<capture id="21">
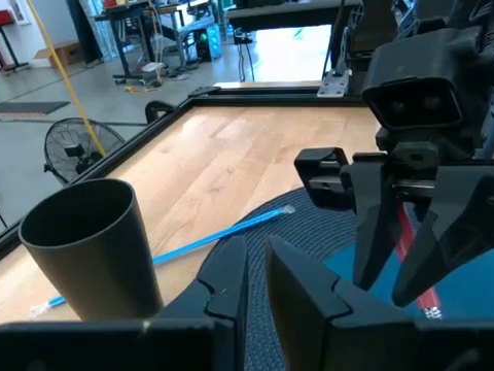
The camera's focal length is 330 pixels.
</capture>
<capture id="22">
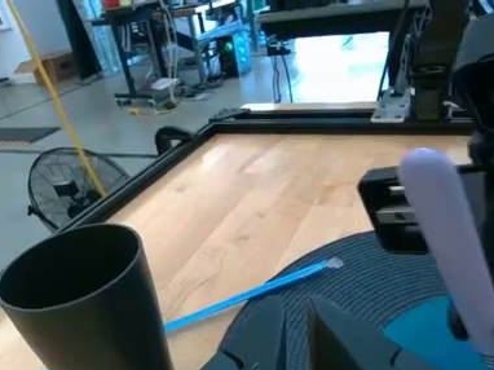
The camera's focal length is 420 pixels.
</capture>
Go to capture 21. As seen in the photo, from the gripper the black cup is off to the left.
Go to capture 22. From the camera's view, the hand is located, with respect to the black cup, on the right.
